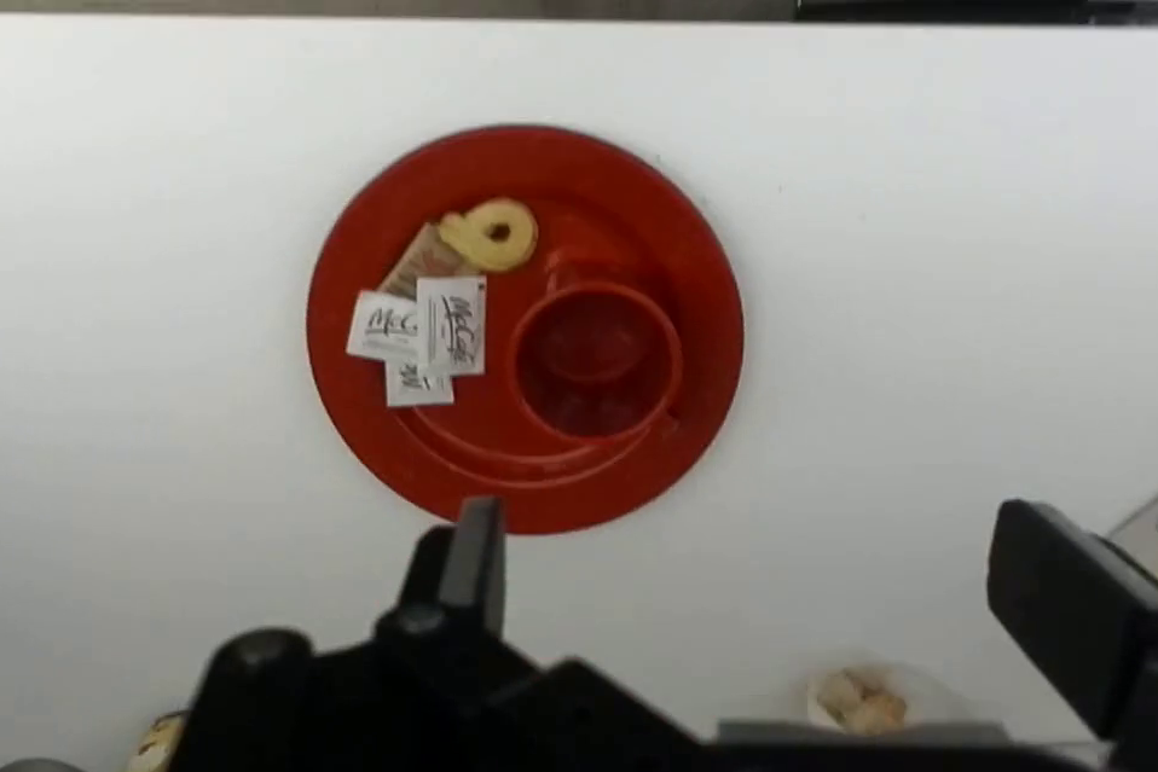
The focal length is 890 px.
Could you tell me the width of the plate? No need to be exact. About 26cm across.
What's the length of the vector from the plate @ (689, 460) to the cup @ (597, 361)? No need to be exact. About 8cm, straight-line.
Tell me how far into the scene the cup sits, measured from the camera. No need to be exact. About 53cm.
